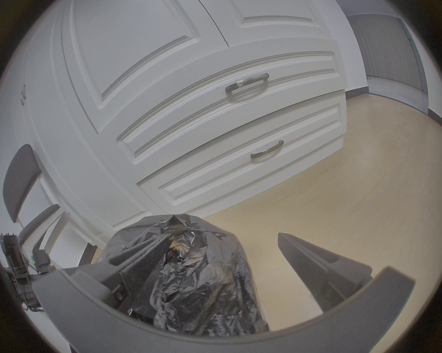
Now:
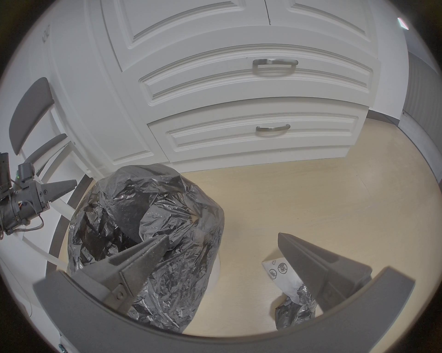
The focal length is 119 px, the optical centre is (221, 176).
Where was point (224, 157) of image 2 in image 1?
[227, 196]
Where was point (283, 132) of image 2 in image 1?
[278, 150]
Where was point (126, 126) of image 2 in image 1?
[115, 190]
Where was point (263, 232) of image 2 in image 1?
hidden
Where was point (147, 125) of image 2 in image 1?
[137, 184]
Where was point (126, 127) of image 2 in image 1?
[116, 190]
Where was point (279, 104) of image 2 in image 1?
[265, 124]
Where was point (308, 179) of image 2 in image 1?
[319, 186]
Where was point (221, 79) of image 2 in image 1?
[199, 118]
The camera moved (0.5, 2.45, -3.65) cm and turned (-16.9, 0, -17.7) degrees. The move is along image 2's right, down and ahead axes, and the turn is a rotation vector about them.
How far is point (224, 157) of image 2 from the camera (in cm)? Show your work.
Match in image 1: (227, 196)
Lens distortion: small
Corrected for the turn = (227, 196) rotated by (16.9, 0, 17.7) degrees = (226, 162)
Shift in y = 162 - 157 = 5 px, too small to triangulate
Depth by eye ≈ 45.7 cm
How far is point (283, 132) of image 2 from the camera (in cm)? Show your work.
Match in image 1: (278, 150)
Lens distortion: too large to triangulate
Depth by eye ≈ 34.8 cm
